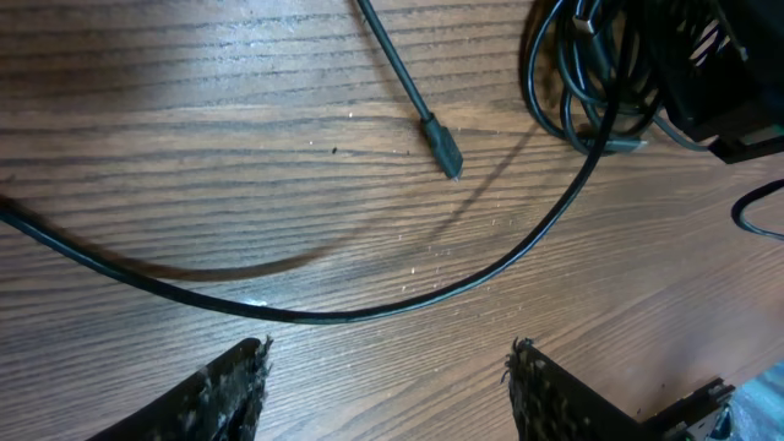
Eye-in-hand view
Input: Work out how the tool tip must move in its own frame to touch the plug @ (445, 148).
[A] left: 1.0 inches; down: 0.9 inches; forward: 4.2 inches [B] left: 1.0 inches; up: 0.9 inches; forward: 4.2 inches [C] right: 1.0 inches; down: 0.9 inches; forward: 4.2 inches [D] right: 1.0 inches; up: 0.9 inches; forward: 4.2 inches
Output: D
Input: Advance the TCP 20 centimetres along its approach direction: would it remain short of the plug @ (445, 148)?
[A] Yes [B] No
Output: B
